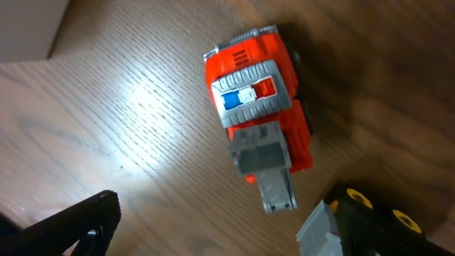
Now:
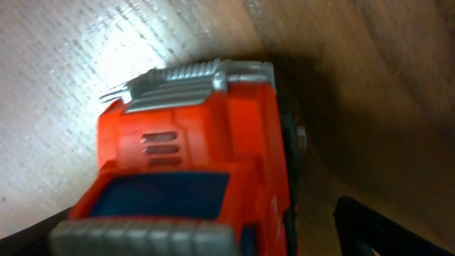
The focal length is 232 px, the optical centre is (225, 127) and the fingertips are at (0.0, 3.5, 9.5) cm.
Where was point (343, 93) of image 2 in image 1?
[312, 36]
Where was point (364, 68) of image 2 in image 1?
[318, 21]
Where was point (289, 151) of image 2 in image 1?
[292, 60]
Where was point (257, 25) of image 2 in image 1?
[263, 14]
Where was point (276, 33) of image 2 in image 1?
[273, 15]
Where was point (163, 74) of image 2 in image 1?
[228, 41]
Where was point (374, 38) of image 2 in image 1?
[318, 7]
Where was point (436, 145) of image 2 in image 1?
[367, 52]
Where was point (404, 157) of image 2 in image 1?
[354, 63]
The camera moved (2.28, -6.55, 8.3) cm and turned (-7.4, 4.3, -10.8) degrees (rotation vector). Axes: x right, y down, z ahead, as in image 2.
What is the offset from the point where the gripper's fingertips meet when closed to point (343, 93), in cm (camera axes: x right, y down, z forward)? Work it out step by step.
Match in image 1: (312, 36)
Lens distortion: small
Without the rotation = (312, 36) rotated by (7.4, -4.3, 10.8) degrees = (316, 20)
Disparity in y = 20 - 93 = -73 px
Pixels from centre = 20 - 127 = -107 px
Depth = (focal length * move down - pixels from centre * move ahead) / disparity = (232 * (-6.55) - (-107) * 8.3) / (-73) = (-1519.6 - (-888.1)) / (-73) = -631.5 / (-73) = 8.7 cm
Right of the camera = (x - centre x) * depth / focal length = (343 - 225) * 8.7 / 232 = 4.4 cm
Down from the camera = (y - centre y) * depth / focal length = (93 - 127) * 8.7 / 232 = -1.3 cm
Offset = (right, down, depth) - fingertips = (4.4, -1.3, 8.7) - (0.0, 3.5, 9.5) = (4.4, -4.8, -0.8) cm
Would the fingertips close on that exact spot? no
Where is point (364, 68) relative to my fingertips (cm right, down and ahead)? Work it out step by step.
Match in image 1: (318, 21)
Lens distortion: small
Without the rotation = (318, 21) rotated by (7.4, -4.3, 10.8) degrees = (325, 6)
Disparity in y = 6 - 68 = -62 px
Pixels from centre = 6 - 127 = -121 px
Depth = (focal length * move down - pixels from centre * move ahead) / disparity = (232 * (-6.55) - (-121) * 8.3) / (-62) = (-1519.6 - (-1004.3)) / (-62) = -515.3 / (-62) = 8.3 cm
Right of the camera = (x - centre x) * depth / focal length = (364 - 225) * 8.3 / 232 = 5.0 cm
Down from the camera = (y - centre y) * depth / focal length = (68 - 127) * 8.3 / 232 = -2.1 cm
Offset = (right, down, depth) - fingertips = (5.0, -2.1, 8.3) - (0.0, 3.5, 9.5) = (5.0, -5.6, -1.2) cm
Would the fingertips close on that exact spot? no
